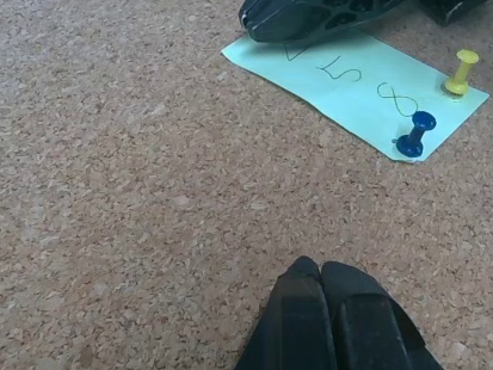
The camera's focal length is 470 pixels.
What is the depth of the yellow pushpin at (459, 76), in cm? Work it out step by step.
True size: about 1.4 cm
Edge pixels: (453, 95), (468, 50)
Apparent size = sqrt((468 - 453)^2 + (95 - 50)^2) = 47 px
Distance from the camera = focal length * true size / apparent size = 470 * 1.4 / 47 = 14.0 cm
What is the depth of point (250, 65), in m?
0.15
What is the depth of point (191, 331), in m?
0.10
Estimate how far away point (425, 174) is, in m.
0.13
